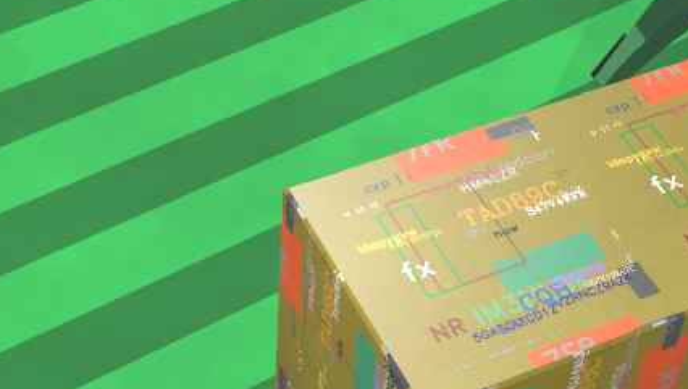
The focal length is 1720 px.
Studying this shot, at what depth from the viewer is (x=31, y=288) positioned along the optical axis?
58.1 cm

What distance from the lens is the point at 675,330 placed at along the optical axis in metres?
0.33

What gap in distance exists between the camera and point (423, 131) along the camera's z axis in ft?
2.10

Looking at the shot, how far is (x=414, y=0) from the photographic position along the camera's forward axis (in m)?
0.69

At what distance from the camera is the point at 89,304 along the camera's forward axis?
22.72 inches
